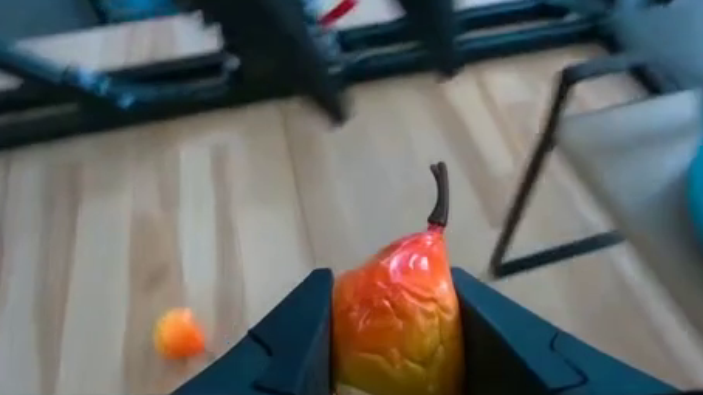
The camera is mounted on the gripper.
**Which is nearer in depth, the point at x=305, y=112 or the point at x=370, y=197?**
The point at x=370, y=197.

**Which is nearer in depth, the point at x=341, y=140 or the point at x=225, y=273?**
The point at x=225, y=273.

**Which is nearer in depth, the point at x=78, y=242 or the point at x=3, y=130?**
The point at x=78, y=242.

**Quick one: depth of the point at x=477, y=206? Give it in cm.**
41.2 cm.

**What is the direct line distance between the point at x=477, y=206 and the point at x=341, y=140? Give it in cm.**
13.9 cm.

**I need the actual distance from the point at x=78, y=242 to the point at x=370, y=197, not the on-screen one. Give it in cm.**
24.0 cm.

